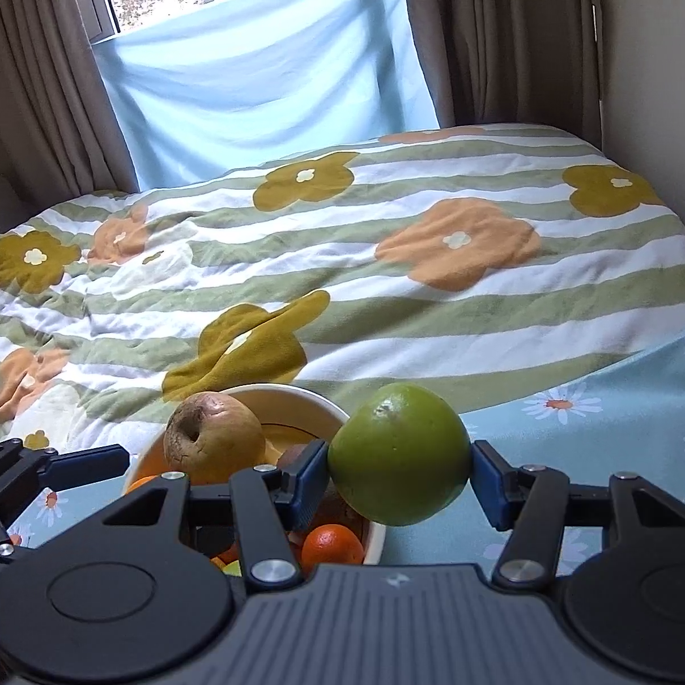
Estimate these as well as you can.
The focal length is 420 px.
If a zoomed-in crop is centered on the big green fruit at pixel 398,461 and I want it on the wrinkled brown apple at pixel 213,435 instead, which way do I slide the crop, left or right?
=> Left.
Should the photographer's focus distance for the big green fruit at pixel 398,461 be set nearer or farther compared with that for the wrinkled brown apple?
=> Nearer.
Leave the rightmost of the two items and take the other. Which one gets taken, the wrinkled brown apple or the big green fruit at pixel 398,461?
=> The wrinkled brown apple.
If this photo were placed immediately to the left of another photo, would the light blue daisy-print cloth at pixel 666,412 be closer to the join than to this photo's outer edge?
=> Yes.
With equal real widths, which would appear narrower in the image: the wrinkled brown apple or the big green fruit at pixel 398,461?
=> The wrinkled brown apple.
